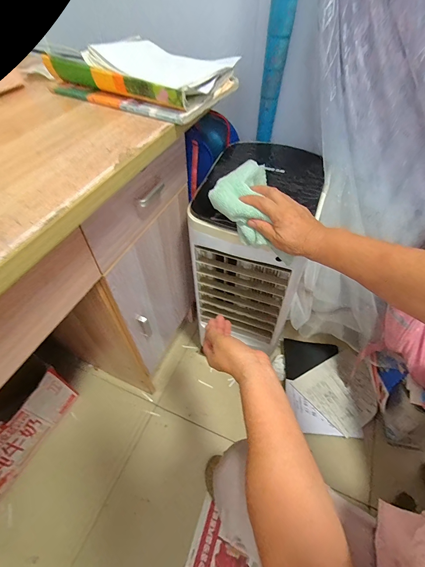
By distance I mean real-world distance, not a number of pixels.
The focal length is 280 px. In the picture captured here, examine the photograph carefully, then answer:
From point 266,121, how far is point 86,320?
1.963ft

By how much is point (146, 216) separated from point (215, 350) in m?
0.244

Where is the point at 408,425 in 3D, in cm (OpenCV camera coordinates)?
(49.3, 35.8, 70.9)

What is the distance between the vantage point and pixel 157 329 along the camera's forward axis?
68.3 cm

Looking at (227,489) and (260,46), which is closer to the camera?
(227,489)

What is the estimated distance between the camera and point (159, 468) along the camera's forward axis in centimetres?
74.1

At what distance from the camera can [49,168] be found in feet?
1.045

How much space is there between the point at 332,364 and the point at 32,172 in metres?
0.914

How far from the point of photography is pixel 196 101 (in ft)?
1.352

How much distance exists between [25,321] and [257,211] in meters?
0.346

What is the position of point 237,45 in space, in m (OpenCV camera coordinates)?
(0.055, -0.516, 0.612)

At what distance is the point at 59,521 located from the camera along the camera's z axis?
2.219 ft

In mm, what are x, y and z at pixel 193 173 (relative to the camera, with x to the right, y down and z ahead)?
(-39, -221, 569)

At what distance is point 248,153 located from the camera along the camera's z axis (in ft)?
1.999

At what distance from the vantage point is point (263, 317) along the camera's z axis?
2.242ft

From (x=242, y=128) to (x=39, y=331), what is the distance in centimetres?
65.6

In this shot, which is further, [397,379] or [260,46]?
[397,379]

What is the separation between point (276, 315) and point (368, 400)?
0.463 metres

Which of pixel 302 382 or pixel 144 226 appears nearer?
pixel 144 226

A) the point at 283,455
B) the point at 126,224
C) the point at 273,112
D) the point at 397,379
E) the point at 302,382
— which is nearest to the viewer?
the point at 283,455

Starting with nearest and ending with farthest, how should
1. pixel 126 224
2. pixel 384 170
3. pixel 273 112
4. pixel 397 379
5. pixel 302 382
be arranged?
pixel 126 224 < pixel 384 170 < pixel 273 112 < pixel 397 379 < pixel 302 382

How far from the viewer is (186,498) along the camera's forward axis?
0.707 metres

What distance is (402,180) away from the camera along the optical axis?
1.813 feet
